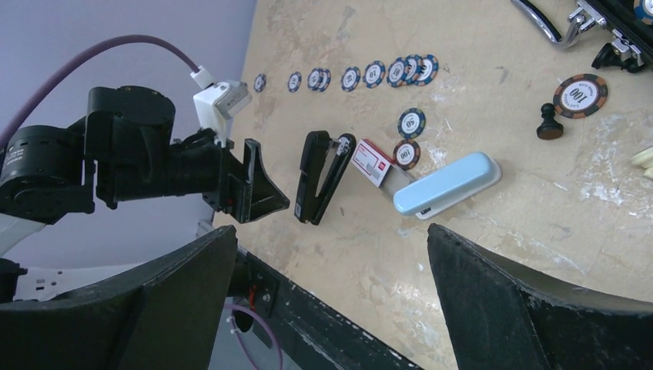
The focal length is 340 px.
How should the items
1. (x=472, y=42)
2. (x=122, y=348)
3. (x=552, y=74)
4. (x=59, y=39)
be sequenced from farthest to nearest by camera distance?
1. (x=59, y=39)
2. (x=472, y=42)
3. (x=552, y=74)
4. (x=122, y=348)

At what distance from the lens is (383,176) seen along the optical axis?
0.430 metres

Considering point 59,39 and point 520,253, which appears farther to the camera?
point 59,39

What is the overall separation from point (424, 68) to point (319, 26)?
268mm

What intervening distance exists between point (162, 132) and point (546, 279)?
1.091 feet

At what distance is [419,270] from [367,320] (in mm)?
106

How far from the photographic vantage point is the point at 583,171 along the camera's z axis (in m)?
0.288

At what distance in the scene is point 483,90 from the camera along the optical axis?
36.2cm

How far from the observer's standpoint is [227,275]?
0.448 ft

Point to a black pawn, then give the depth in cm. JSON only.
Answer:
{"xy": [549, 124], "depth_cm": 29.8}

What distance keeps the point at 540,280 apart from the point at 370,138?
0.403 metres

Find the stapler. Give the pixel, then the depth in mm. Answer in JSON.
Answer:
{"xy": [319, 177], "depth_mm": 508}

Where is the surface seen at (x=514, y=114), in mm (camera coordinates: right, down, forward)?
(183, -76, 336)

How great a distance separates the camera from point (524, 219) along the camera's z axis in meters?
0.318

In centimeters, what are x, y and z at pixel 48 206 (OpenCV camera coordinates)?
(-26.2, 1.5, 30.5)

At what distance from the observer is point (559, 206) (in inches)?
11.75

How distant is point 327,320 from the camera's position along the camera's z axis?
1.616 ft

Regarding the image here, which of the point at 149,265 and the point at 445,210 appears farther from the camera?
the point at 445,210

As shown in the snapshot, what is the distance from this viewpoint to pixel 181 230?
84.7cm
